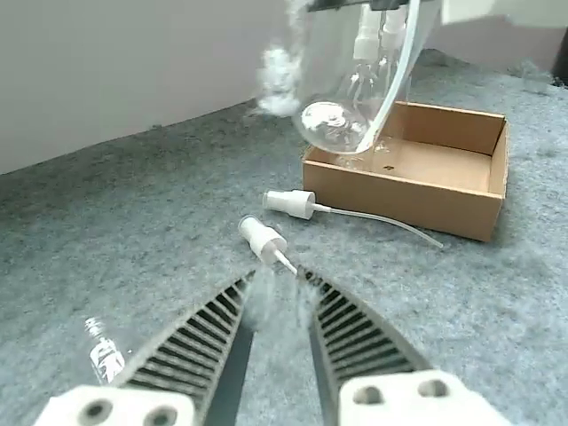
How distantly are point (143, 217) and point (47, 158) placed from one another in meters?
0.168

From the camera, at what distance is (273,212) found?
344 millimetres

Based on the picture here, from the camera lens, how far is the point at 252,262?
0.974ft

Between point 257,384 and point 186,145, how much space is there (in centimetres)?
29.2

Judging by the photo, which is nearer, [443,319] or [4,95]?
[443,319]

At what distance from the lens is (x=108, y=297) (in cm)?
27.3

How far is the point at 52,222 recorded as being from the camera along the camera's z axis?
1.122 ft

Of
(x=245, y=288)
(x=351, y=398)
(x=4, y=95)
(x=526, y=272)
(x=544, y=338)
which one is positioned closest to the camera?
(x=351, y=398)

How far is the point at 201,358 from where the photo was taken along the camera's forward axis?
93 mm

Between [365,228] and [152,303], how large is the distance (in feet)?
0.558

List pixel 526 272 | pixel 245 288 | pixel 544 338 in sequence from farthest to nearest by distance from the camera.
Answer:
pixel 526 272
pixel 544 338
pixel 245 288

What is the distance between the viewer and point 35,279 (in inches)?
11.39

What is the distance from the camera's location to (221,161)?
0.415 metres

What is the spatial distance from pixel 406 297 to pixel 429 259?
0.044 m

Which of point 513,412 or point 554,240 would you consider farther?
point 554,240

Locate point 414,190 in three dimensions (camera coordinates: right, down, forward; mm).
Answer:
(99, -16, 304)

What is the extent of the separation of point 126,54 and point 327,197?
27.0 cm

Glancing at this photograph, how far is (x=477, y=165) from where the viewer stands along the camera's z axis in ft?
1.290

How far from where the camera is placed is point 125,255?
30.7 cm

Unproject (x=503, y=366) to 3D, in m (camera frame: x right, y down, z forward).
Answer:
(0.124, 0.088, 0.226)

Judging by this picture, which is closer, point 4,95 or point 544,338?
point 544,338

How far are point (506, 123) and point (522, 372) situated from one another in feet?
0.821

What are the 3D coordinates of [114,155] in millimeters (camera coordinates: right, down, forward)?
(-181, -59, 428)
